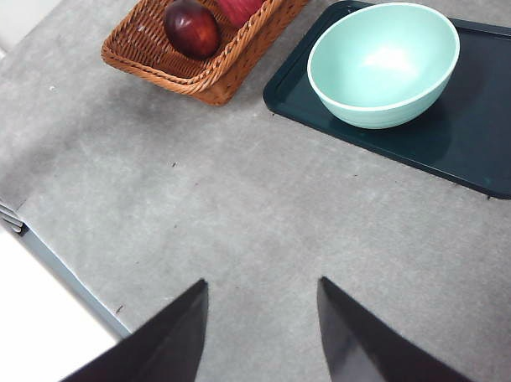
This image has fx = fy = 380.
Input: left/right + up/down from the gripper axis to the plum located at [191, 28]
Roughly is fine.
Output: Left: 8 centimetres, then up: 10 centimetres.
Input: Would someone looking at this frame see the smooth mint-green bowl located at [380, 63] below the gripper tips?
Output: No.
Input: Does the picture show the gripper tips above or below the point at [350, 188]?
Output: Below.
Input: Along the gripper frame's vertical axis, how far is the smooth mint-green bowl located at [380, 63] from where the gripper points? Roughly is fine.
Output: Up: 6 centimetres.
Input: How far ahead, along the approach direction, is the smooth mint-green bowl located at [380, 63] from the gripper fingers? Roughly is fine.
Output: 29 centimetres.
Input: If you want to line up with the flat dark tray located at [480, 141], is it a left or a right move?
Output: Right.
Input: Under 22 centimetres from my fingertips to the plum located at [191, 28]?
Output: No.
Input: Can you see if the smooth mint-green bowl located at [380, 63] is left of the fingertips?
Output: No.
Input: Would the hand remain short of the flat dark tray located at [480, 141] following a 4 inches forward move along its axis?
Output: Yes.
